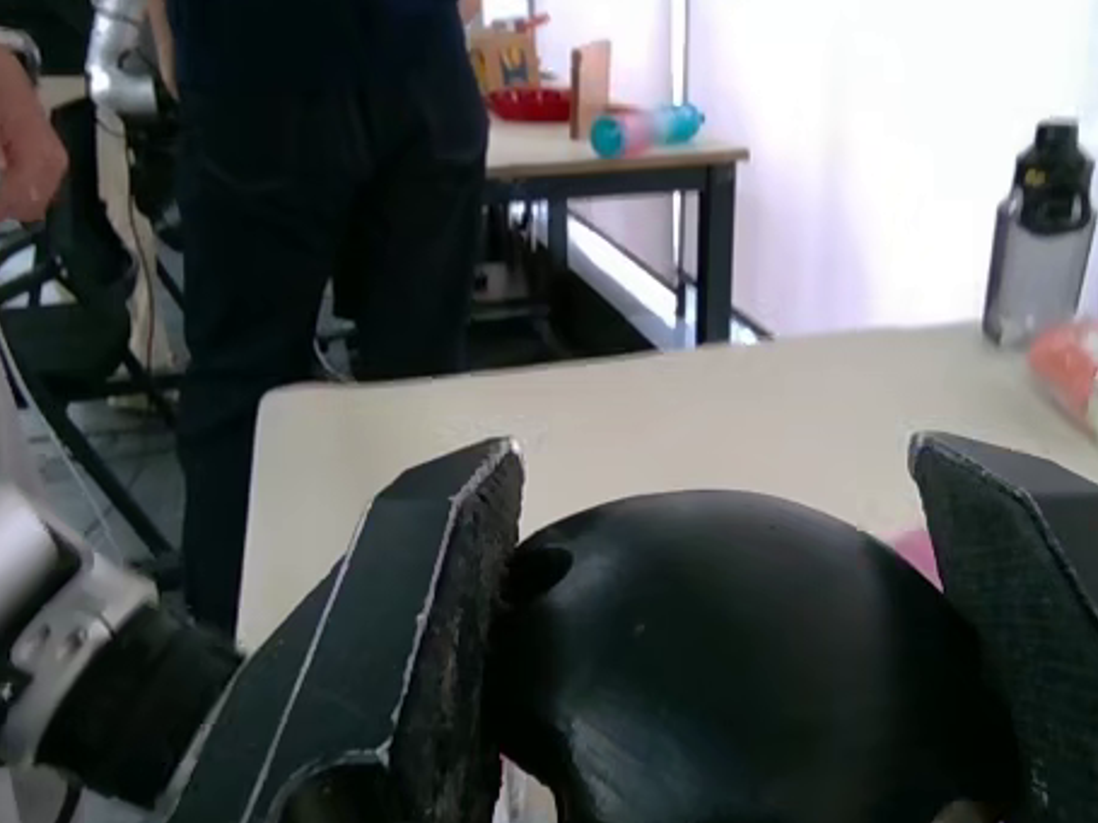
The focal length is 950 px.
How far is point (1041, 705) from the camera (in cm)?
7.0
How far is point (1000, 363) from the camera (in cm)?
85.4
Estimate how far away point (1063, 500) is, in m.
0.07
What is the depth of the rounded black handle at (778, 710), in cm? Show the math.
Physical size ≈ 4.2 cm
Edges: (490, 663), (1014, 750)
Size in pixels = √((1014 - 490)² + (750 - 663)²) = 531 px
Depth = focal length × physical size / size in pixels = 950 × 4.2 / 531 = 7.5 cm
